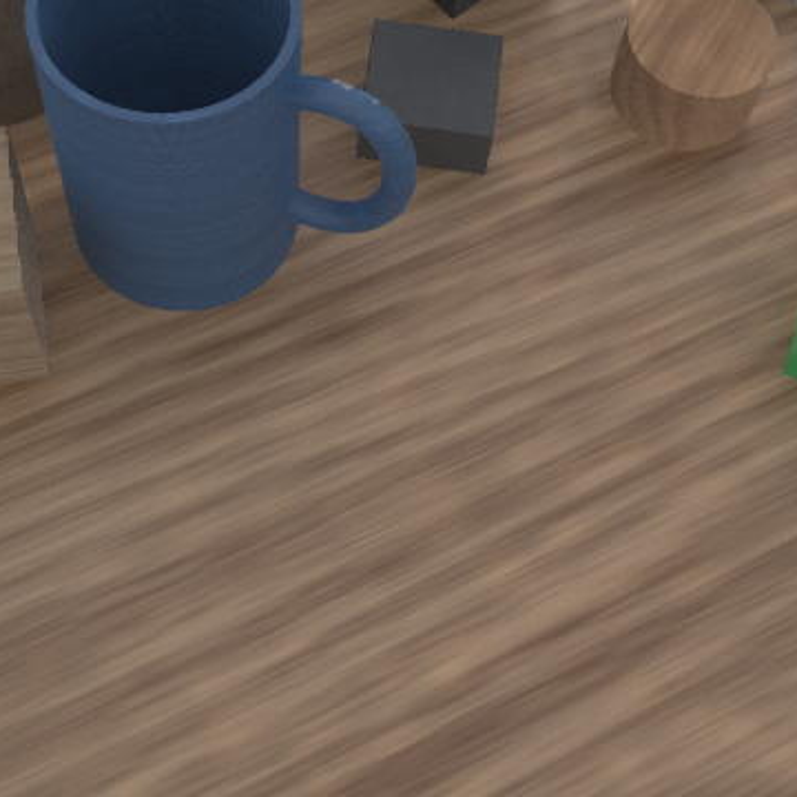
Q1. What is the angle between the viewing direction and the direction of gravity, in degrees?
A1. ~26°.

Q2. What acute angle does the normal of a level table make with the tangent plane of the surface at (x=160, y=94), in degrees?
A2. ~0°.

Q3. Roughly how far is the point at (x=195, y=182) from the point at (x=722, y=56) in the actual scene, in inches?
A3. ~7.4 inches.

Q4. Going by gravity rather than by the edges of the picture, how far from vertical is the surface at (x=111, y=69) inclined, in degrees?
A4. ~0°.

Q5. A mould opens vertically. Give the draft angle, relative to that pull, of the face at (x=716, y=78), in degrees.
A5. ~90°.

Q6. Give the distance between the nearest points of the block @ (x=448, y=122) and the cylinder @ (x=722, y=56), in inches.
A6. ~1.6 inches.

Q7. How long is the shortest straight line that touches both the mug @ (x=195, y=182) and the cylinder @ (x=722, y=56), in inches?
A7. ~3.9 inches.

